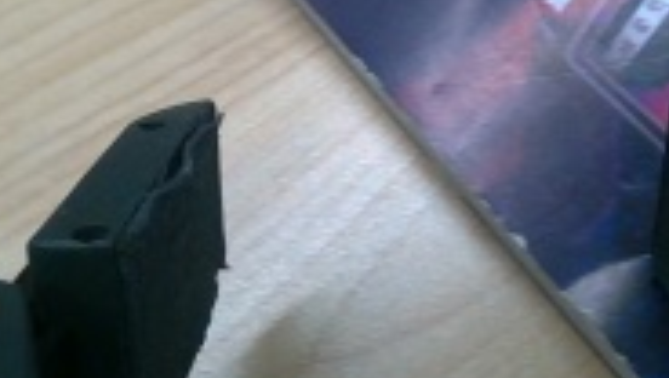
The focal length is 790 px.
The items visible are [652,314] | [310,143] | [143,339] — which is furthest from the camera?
[310,143]

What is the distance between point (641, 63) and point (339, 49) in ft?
0.18

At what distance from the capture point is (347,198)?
128 millimetres

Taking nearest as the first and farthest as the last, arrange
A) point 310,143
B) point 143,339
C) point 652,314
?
point 143,339 < point 652,314 < point 310,143

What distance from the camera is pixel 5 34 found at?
15.4 centimetres

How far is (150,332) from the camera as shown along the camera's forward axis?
74 mm

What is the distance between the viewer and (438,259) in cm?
12.0

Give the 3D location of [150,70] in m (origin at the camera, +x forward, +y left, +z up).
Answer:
(0.145, 0.033, 0.022)

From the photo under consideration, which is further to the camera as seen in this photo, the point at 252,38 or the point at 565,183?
the point at 252,38

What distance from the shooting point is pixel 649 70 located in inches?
4.36

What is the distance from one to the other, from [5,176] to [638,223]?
10.2cm

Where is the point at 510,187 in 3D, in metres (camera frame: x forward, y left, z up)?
(0.119, -0.027, 0.000)

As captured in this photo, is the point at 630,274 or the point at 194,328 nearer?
the point at 194,328

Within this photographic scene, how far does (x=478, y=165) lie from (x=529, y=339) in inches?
1.07

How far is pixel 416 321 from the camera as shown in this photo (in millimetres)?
116

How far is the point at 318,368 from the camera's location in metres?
0.12

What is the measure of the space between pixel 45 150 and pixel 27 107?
11 millimetres

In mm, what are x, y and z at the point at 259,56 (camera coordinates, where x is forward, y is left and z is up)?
(144, 14, 24)

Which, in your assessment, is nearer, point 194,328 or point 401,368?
point 194,328

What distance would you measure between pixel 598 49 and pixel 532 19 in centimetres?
1.2

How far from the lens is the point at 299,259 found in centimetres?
12.3

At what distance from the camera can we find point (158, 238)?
75 millimetres

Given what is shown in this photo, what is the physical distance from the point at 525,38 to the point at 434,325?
4.6cm
